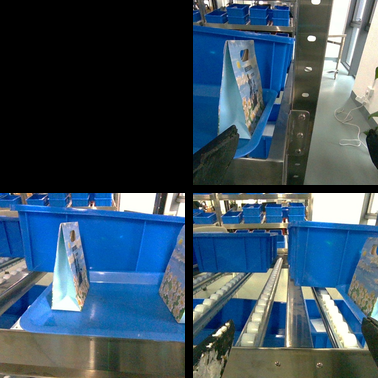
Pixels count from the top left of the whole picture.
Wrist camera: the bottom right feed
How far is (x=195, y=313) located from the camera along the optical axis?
0.35 meters

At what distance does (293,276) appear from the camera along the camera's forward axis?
0.45 meters

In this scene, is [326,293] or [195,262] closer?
[326,293]

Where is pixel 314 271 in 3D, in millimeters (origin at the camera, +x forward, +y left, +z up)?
(423, -78, 39)

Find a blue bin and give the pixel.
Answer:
(233, 251)

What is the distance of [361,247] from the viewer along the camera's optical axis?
39.8 centimetres

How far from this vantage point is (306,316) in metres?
0.29

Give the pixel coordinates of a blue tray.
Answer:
[341,305]

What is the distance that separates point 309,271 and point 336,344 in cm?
21.1

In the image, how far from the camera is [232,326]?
3.73 inches

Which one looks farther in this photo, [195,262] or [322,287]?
[195,262]

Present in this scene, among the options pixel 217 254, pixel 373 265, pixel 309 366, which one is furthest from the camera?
pixel 217 254

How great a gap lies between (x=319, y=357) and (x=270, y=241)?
645mm

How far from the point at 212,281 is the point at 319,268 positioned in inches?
19.30

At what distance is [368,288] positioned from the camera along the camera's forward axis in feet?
0.99

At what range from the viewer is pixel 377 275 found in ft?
0.92

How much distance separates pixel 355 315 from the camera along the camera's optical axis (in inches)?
11.48

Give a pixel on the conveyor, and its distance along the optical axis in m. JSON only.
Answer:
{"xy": [263, 305], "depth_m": 0.400}

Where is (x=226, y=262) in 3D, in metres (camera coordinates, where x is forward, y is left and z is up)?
(0.677, 0.254, 0.101)

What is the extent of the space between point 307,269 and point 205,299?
0.28 m
